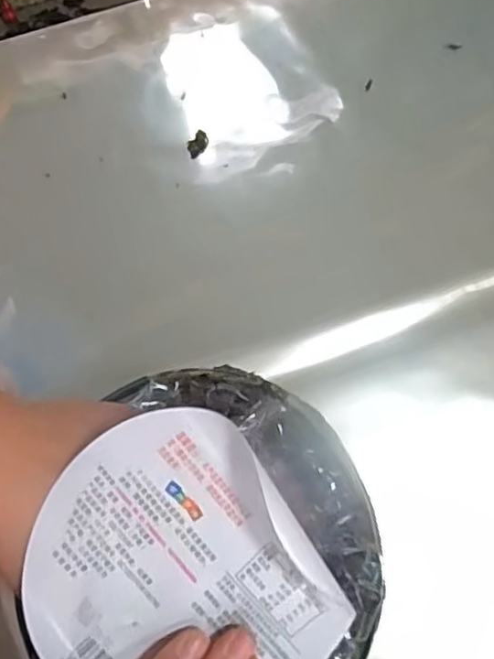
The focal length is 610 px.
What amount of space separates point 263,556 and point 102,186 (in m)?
0.32

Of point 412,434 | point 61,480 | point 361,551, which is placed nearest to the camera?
point 61,480

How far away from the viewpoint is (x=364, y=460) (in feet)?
1.57

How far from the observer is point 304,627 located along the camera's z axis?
1.023 feet

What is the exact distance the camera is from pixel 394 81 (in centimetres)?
52.3

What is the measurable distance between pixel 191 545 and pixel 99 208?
0.30m

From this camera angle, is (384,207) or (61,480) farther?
(384,207)

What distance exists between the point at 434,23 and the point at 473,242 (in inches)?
7.70

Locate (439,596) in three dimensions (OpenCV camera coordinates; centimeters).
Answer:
(12.7, 17.7, 45.2)

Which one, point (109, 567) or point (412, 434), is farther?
point (412, 434)

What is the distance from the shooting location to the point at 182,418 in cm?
28.9

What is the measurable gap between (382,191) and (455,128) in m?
0.09

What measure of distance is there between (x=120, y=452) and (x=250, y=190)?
0.931 ft

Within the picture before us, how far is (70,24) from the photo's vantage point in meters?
0.50

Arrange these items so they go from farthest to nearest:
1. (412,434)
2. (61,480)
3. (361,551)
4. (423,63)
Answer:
(423,63), (412,434), (361,551), (61,480)

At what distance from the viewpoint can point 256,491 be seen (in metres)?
0.30

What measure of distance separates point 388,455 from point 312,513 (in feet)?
0.52

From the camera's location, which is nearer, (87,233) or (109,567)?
(109,567)

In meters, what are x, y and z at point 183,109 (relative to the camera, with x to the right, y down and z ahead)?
(-0.053, -0.183, 0.491)

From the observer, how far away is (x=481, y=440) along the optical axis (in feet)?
1.54

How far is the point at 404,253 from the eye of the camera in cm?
52.9

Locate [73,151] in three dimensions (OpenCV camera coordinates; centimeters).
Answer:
(-14.0, -14.4, 47.3)

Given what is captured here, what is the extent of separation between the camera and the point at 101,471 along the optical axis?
0.932 feet
